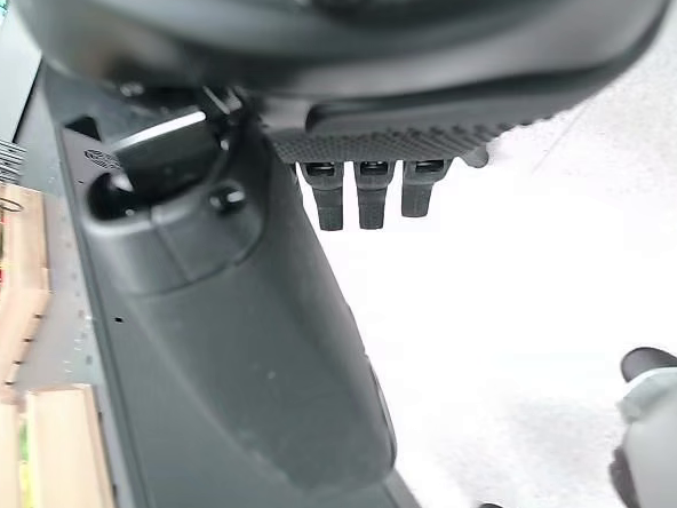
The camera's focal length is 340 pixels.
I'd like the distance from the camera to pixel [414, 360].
roughly 24.2 in
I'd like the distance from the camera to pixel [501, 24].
roughly 1.7 in
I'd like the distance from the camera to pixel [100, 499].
roughly 14.6 in
